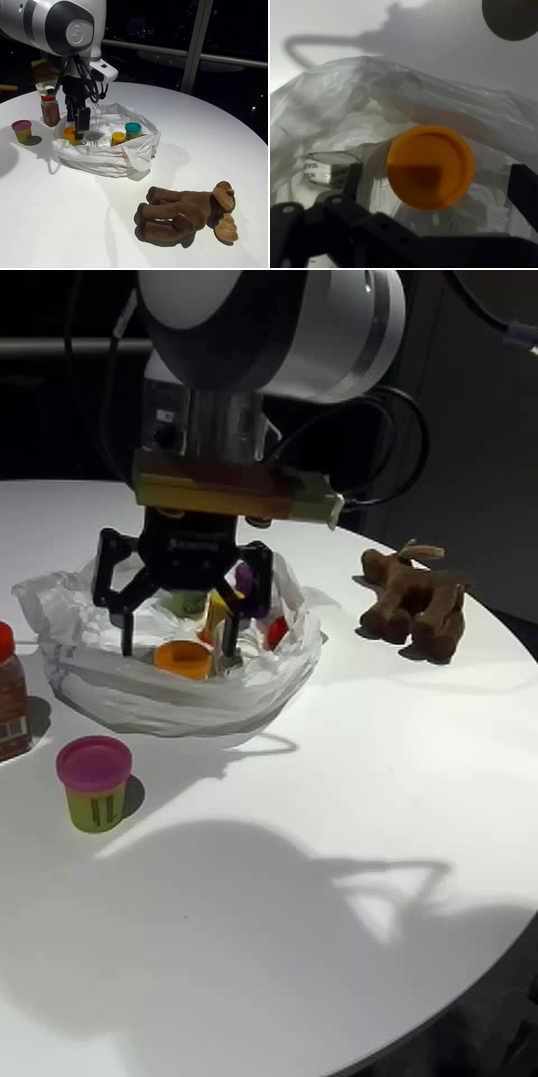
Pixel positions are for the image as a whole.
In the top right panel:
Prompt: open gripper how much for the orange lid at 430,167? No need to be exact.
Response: Close to 5 cm.

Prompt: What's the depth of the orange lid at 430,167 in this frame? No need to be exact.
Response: Depth: 16 cm.

